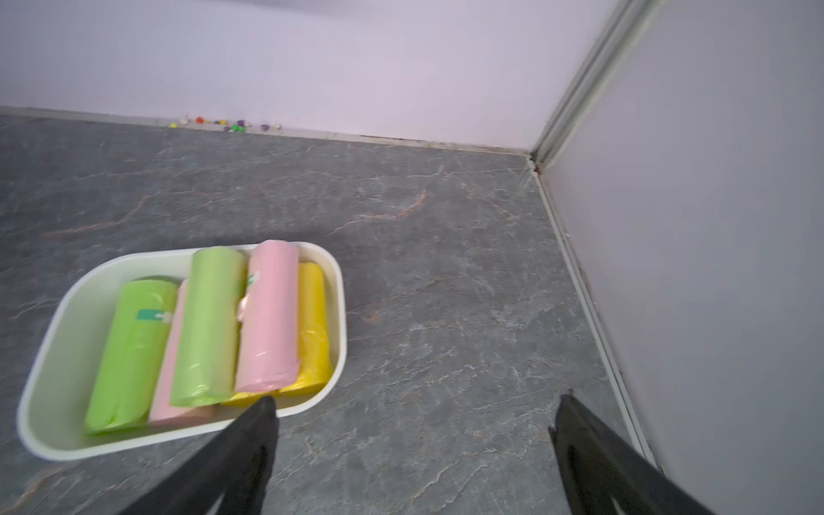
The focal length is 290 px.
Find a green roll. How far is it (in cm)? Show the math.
Pixel: (138, 333)
Edge pixels: (104, 350), (160, 366)
Size in the image = sqrt((160 - 104)**2 + (366 - 350)**2) = 58 px
True size ~ 5.2 cm
Distance from the camera = focal length * true size / size in the image = 290 * 5.2 / 58 = 26.0 cm
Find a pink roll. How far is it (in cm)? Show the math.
Pixel: (267, 356)
Edge pixels: (242, 314), (297, 319)
Size in the image = sqrt((297 - 242)**2 + (319 - 314)**2) = 55 px
True size ~ 5.1 cm
Distance from the camera = focal length * true size / size in the image = 290 * 5.1 / 55 = 26.9 cm
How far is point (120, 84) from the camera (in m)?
0.439
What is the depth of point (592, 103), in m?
0.479
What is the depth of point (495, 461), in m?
0.320
